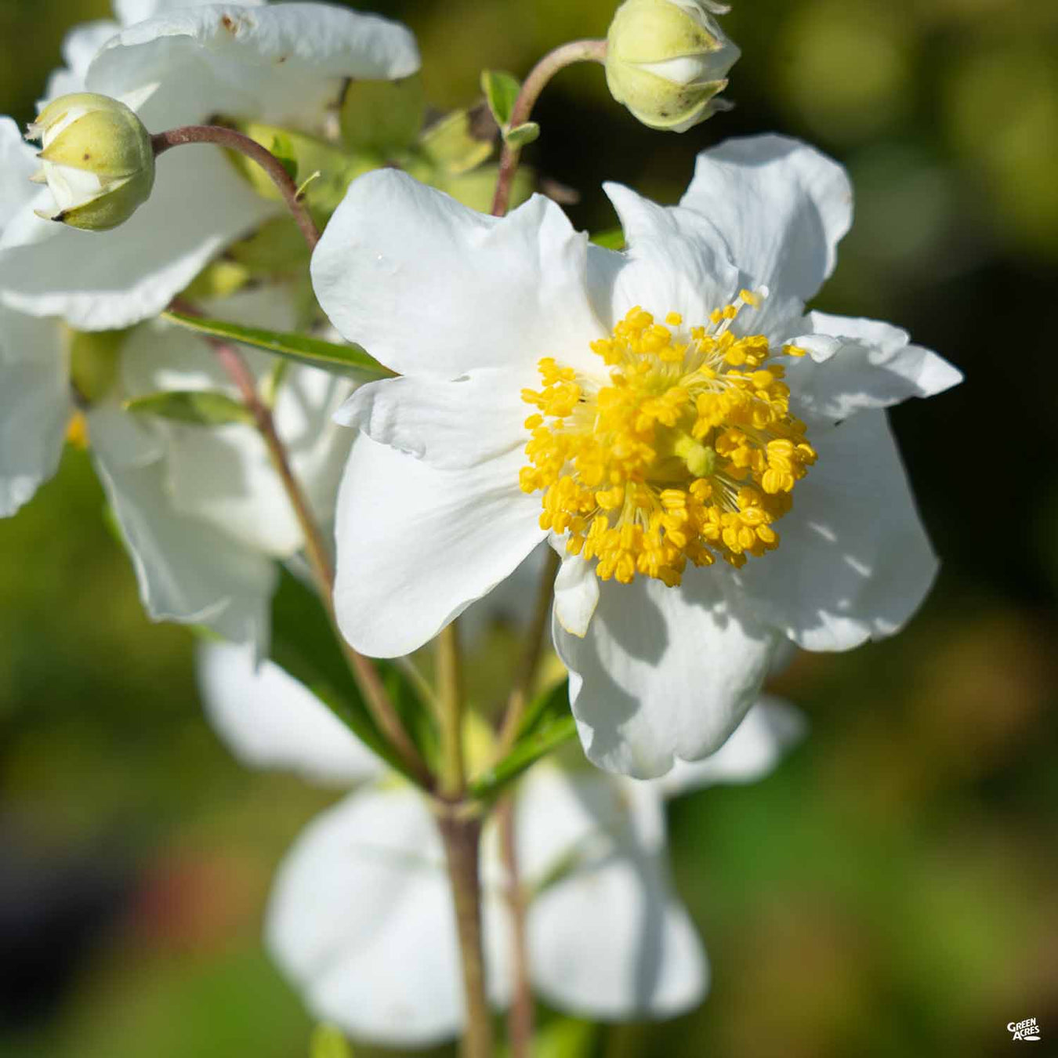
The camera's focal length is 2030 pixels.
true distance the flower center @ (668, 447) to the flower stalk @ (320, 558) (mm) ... 37
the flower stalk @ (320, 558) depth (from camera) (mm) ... 188
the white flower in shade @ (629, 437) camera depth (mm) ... 167
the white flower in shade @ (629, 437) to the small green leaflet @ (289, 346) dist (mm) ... 29
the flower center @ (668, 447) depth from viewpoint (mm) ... 171
